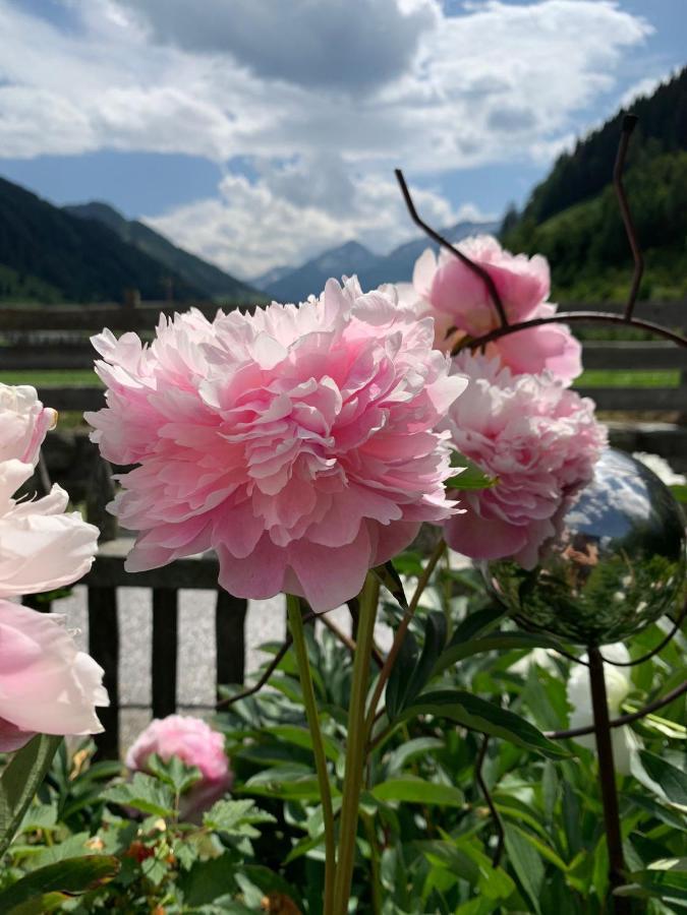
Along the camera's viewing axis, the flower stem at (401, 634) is 62 cm out.
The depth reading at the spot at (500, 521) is 63 cm.
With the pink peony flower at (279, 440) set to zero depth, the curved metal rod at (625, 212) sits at 20 cm.
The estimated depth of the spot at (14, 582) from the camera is 44 cm.
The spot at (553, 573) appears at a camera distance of 67 cm.
